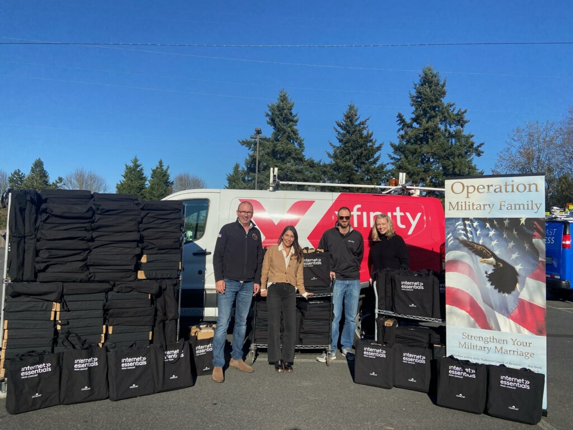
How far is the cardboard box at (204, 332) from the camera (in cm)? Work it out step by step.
Edge pixels: (189, 332), (214, 332)
Physical size ≈ 31.6 cm
Size in the image = 214 - 189 = 25 px
Focal length ≈ 430 px
Distance = focal length × physical size / size in the image = 430 × 31.6 / 25 = 543.5 cm
